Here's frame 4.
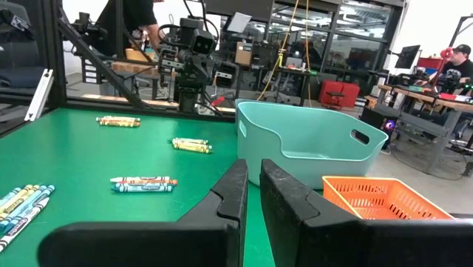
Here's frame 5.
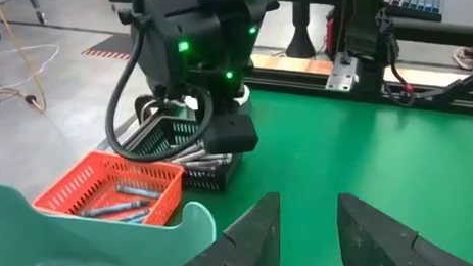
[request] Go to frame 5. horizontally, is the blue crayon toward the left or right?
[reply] left
